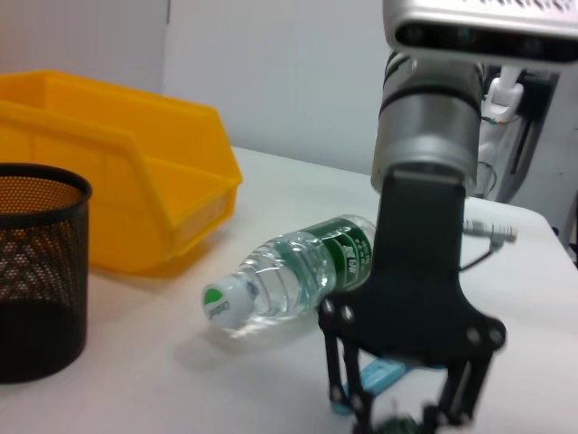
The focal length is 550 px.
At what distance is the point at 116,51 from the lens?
29.53 inches

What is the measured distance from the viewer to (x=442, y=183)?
28.4cm

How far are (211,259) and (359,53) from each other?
445mm

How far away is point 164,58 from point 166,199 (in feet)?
1.308

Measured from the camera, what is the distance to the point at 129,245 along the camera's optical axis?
42.0cm

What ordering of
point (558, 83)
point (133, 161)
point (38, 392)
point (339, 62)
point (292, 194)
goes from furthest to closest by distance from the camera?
1. point (558, 83)
2. point (339, 62)
3. point (292, 194)
4. point (133, 161)
5. point (38, 392)

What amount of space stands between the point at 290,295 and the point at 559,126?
1.786m

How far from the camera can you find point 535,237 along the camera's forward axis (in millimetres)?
678

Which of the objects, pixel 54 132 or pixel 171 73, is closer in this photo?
pixel 54 132

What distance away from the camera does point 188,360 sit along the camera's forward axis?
35.4 cm

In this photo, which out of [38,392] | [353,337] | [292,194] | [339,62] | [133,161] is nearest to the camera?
[353,337]

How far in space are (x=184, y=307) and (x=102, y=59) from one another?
0.497 meters

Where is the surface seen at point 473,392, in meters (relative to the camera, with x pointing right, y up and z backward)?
(0.089, -0.081, -0.260)

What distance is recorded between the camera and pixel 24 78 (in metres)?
0.508

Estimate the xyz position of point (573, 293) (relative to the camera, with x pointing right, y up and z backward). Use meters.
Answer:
(0.285, -0.073, -0.544)

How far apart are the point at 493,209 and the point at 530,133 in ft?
4.268

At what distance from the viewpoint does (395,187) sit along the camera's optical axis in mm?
285

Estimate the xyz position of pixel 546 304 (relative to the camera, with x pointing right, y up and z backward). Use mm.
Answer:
(243, -78, -511)

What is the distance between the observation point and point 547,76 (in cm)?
183.4

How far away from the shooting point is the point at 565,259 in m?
0.628

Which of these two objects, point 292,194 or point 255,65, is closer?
point 292,194

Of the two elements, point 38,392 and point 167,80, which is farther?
point 167,80

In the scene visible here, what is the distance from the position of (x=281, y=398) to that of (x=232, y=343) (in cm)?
6.0
